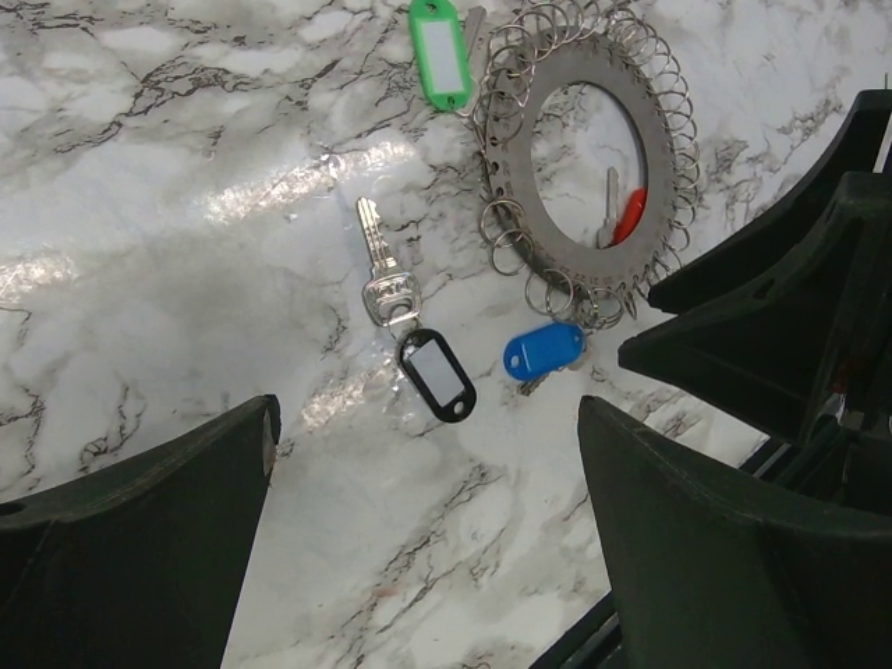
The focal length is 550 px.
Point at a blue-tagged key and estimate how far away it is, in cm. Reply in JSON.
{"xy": [552, 347], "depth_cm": 27.5}
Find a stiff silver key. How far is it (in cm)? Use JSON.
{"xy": [392, 296], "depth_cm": 23.1}
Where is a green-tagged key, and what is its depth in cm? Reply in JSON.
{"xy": [435, 27], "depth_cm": 23.3}
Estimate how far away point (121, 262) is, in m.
0.179
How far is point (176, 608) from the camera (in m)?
0.094
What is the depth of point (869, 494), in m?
0.420
